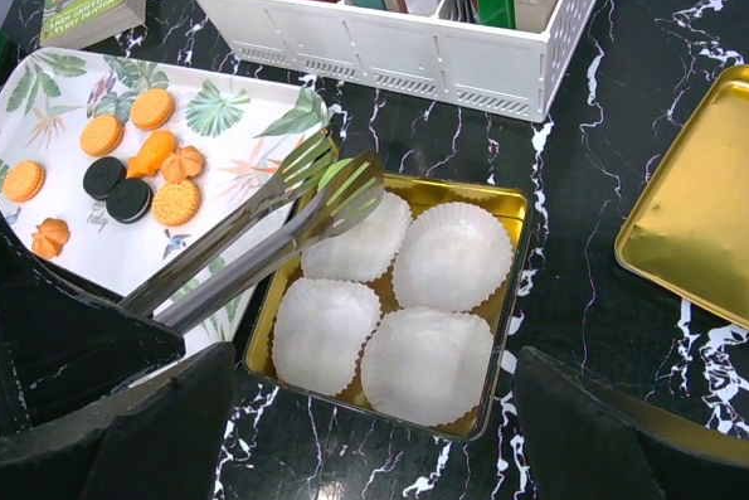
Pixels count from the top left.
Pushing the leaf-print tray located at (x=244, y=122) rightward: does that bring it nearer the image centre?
yes
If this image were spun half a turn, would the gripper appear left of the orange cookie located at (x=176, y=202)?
yes
